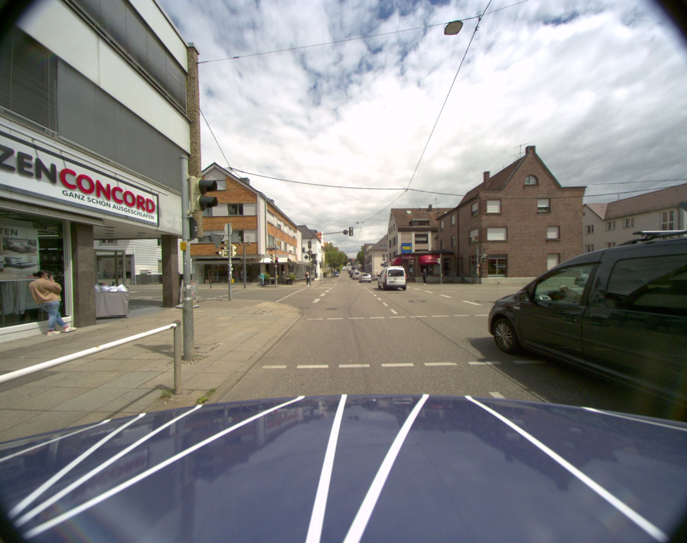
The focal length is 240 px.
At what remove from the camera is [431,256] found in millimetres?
32060

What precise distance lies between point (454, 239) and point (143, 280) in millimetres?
37374

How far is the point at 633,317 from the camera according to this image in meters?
2.61

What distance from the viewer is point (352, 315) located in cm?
945

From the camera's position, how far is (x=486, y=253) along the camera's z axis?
25.6m

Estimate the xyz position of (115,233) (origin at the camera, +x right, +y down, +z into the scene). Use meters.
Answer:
(-7.63, -1.36, 8.03)

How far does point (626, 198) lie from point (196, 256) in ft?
173

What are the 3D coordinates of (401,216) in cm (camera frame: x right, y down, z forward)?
(1209, -1222, 5149)

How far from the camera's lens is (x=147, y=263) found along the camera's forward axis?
1013 inches

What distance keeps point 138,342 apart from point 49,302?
2.11 meters

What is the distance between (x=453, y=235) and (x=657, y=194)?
21.8 meters

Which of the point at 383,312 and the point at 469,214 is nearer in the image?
the point at 383,312

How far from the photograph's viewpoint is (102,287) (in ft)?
27.1

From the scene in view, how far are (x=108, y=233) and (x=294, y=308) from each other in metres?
7.12

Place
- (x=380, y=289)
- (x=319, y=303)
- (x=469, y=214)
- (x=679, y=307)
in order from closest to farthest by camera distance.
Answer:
(x=679, y=307), (x=319, y=303), (x=380, y=289), (x=469, y=214)

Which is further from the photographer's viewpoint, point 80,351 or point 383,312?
point 383,312

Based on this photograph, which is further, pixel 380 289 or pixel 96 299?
pixel 380 289

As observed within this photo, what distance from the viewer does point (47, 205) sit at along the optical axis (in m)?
5.25

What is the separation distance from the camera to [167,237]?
9.32 metres

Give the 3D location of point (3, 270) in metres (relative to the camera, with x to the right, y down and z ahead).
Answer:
(-7.18, -0.07, 5.08)

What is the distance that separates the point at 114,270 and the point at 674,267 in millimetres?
14062

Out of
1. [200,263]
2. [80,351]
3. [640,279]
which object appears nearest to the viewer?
[640,279]

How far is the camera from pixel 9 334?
5.03m
